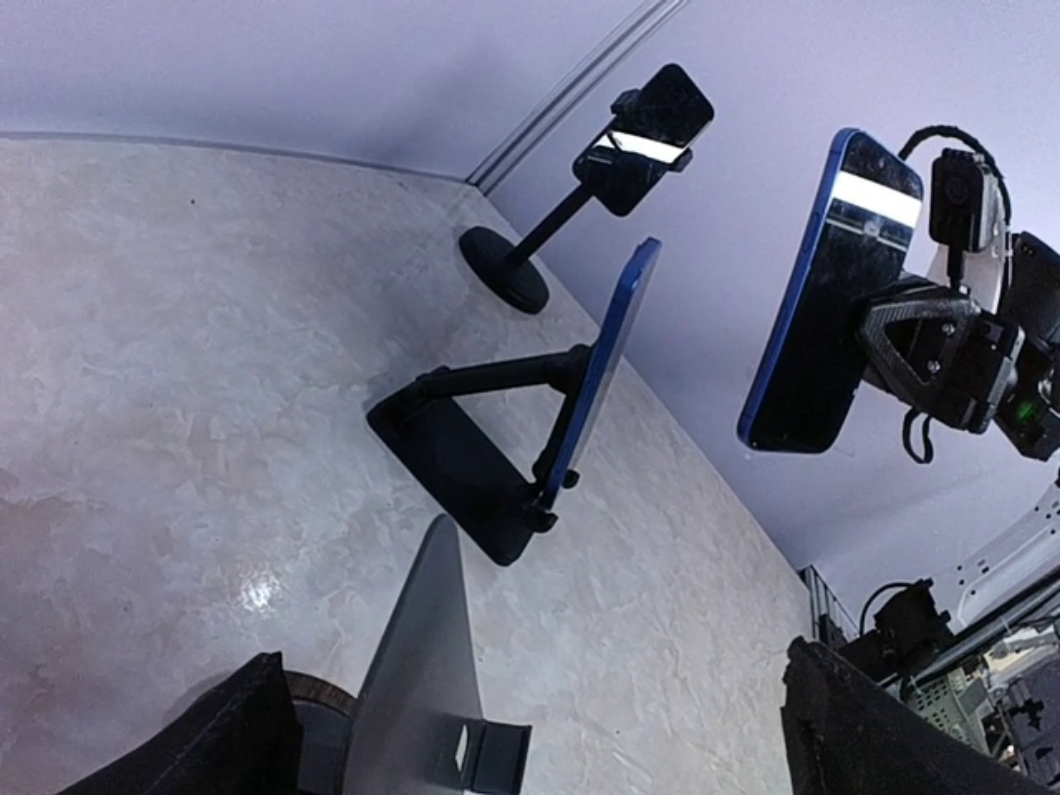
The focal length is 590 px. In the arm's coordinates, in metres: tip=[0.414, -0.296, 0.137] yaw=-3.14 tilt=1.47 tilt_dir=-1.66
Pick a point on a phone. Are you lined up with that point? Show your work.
Phone: at (870, 194)
Going straight down, the gripper lands at: (438, 736)
Gap right in the image ≈ 0.077 m
Gap up in the image ≈ 0.175 m
Image right, in the arm's axes = (cos(yaw), sin(yaw)) = (cos(-3.14), sin(-3.14)) = (-1.000, -0.002)
Image up, in the arm's axes = (-sin(yaw), cos(yaw)) = (0.002, -1.000)
Move = gap right × image right + gap up × image up = 0.077 × (-1.000, -0.002) + 0.175 × (0.002, -1.000) = (-0.077, -0.175) m
Goal = tip + move = (0.414, -0.296) + (-0.077, -0.175) = (0.337, -0.471) m
Distance to move = √((-0.077)² + (-0.175)²) = 0.191 m
Lined up (within 0.02 m)? 0.191 ≥ 0.02, so no
